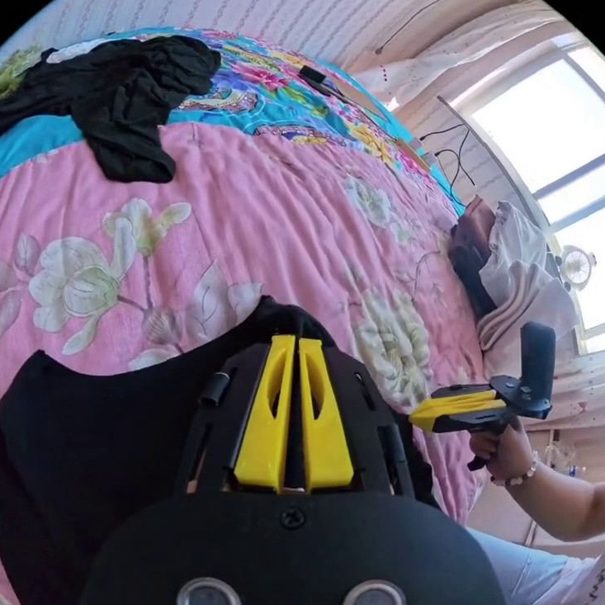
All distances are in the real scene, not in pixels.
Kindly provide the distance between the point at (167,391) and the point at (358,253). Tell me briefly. ~14.6 in
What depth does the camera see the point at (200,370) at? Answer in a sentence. That's 8.6 in.
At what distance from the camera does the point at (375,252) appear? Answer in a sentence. That's 17.7 in.
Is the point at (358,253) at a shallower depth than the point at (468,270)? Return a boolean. true
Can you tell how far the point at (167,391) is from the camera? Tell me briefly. About 7.6 in.
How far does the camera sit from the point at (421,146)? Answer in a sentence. The depth is 40.6 in.
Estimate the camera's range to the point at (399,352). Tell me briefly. Estimated at 15.5 in.
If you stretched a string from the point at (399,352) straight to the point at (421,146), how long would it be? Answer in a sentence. I'd say 48.8 in.
